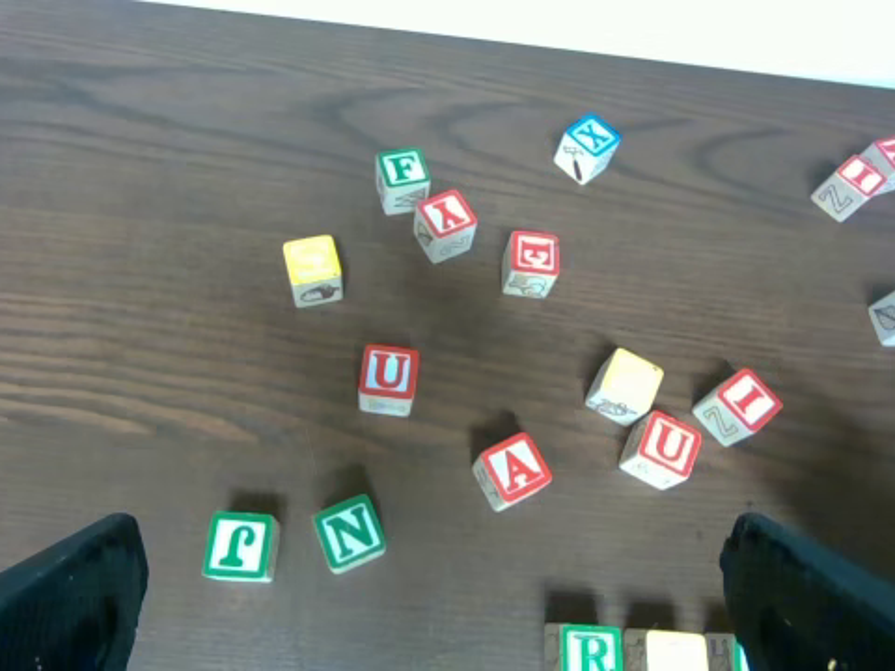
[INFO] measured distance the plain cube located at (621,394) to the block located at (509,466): 8.0 cm
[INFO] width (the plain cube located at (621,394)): 3.3 cm
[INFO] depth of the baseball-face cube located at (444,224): 38.0 cm
